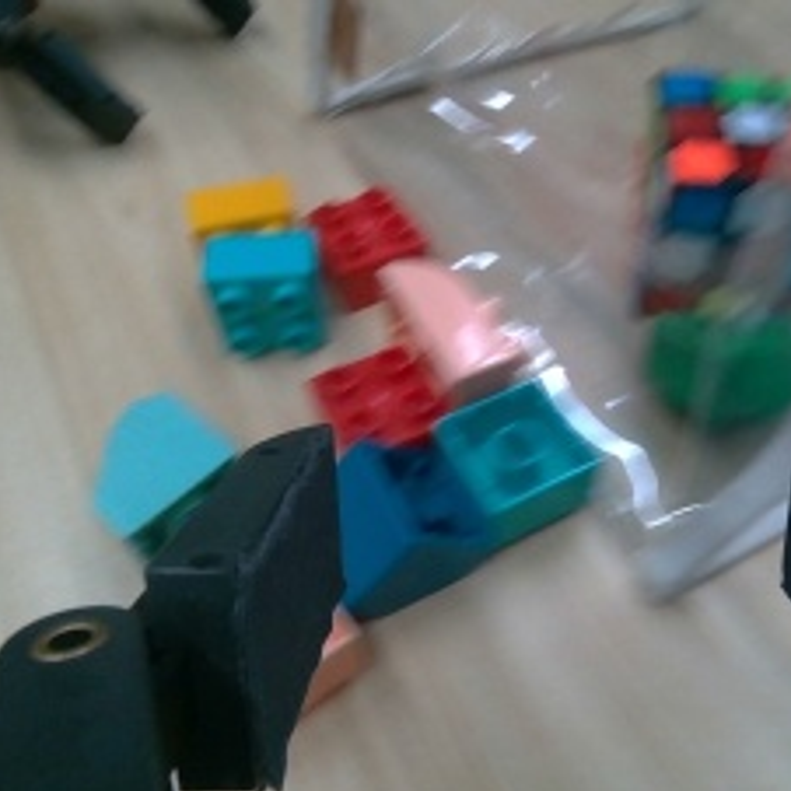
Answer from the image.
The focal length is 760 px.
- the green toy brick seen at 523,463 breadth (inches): 1.3
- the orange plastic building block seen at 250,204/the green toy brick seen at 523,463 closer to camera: green toy brick
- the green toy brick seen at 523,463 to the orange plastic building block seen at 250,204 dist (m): 0.119
